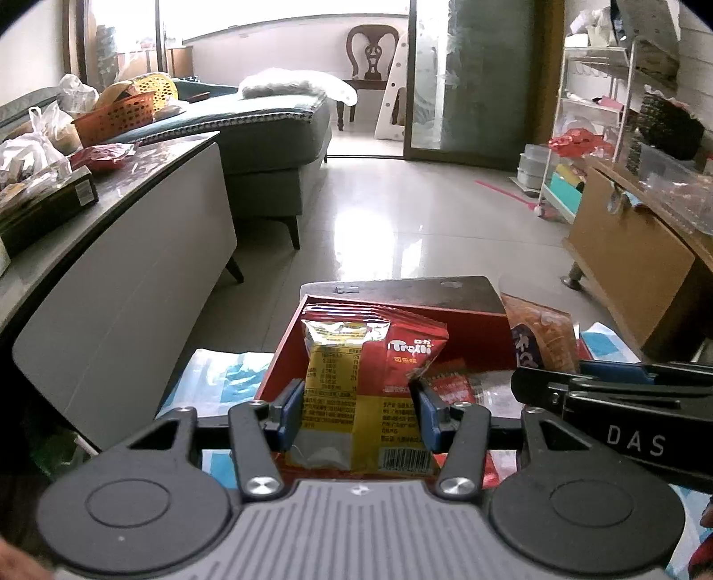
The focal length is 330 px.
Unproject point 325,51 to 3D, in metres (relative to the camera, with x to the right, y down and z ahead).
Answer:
(-0.278, -2.122, 2.099)

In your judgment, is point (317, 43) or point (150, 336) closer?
point (150, 336)

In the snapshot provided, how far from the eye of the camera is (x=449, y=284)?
45.5 centimetres

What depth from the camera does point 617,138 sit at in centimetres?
64.5

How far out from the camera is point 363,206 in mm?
1188

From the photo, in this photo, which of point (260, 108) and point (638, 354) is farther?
point (260, 108)

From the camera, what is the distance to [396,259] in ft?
3.045

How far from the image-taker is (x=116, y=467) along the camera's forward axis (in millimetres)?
54

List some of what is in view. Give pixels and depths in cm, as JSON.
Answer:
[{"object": "red box", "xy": [464, 330], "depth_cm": 31.2}]

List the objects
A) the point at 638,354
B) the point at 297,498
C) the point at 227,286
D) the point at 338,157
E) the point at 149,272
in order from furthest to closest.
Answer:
the point at 338,157, the point at 227,286, the point at 638,354, the point at 149,272, the point at 297,498

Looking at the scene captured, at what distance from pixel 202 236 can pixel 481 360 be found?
54.3 cm

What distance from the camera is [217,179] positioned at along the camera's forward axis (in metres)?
0.617

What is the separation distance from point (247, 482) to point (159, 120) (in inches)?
45.68

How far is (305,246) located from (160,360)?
60.2 cm

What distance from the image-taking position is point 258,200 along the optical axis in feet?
2.645

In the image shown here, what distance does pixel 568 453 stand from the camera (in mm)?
64

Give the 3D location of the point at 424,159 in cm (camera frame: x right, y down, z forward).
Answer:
(34.8, -81.3, 163.3)

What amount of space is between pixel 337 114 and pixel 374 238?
68.64 inches
